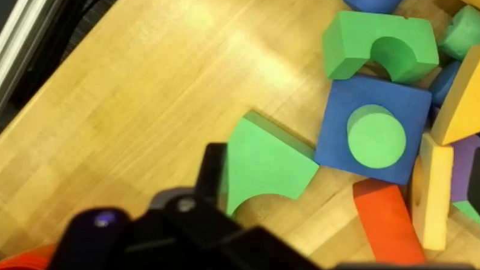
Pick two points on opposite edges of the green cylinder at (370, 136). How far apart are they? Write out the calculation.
True size ≈ 3.9 cm
Edges: (347, 136), (405, 136)
Size in the image = 405 − 347 = 58 px
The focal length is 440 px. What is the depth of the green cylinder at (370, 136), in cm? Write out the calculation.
Depth = focal length × true size / size in the image = 440 × 3.9 / 58 = 29.6 cm
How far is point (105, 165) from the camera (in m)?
0.428
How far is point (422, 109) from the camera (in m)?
0.337
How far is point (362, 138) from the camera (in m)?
0.302
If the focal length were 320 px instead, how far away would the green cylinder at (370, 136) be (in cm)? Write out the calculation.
Depth = focal length × true size / size in the image = 320 × 3.9 / 58 = 21.5 cm
